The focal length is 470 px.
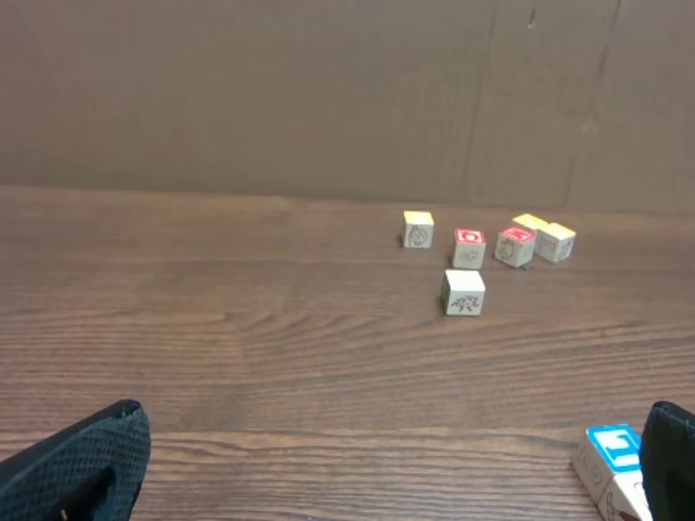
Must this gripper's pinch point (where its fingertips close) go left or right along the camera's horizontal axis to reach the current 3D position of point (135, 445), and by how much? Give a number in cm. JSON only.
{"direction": "left", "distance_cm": 4.5}

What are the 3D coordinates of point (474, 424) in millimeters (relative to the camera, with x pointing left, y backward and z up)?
(-84, -305, -109)

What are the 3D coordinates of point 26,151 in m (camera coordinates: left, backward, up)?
(0.390, -0.608, 0.134)

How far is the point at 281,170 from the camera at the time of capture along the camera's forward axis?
23.96 inches

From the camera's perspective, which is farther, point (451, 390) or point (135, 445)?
point (451, 390)

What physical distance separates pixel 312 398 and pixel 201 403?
0.236 ft

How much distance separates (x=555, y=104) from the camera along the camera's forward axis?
557 millimetres

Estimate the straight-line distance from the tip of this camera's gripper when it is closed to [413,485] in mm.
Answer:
200

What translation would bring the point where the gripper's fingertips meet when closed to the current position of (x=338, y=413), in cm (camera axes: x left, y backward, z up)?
(1.3, -21.7, -6.7)

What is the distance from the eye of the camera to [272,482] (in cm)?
26.9

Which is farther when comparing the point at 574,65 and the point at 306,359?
the point at 574,65

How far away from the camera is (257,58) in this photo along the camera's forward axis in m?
0.543

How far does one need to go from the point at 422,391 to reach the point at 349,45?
39.4 cm

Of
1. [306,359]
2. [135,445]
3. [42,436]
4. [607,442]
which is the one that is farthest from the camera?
[306,359]

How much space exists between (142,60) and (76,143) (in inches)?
5.55

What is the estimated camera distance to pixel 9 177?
626mm

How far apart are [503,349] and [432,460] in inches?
4.98

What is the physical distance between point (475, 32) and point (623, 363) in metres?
0.385

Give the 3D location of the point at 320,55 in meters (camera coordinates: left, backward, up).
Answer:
(0.029, -0.538, 0.232)

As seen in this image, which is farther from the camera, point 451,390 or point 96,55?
point 96,55

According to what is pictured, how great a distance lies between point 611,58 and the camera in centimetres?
52.9

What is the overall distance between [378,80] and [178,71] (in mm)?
229

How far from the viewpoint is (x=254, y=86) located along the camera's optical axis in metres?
0.558

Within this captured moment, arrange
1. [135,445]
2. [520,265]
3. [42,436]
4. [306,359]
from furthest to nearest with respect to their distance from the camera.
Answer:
[520,265] → [306,359] → [42,436] → [135,445]

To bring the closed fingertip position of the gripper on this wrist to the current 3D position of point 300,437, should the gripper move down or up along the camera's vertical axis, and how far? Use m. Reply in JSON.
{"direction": "down", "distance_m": 0.076}

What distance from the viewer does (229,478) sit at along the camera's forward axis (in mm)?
271

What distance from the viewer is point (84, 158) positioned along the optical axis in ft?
2.001
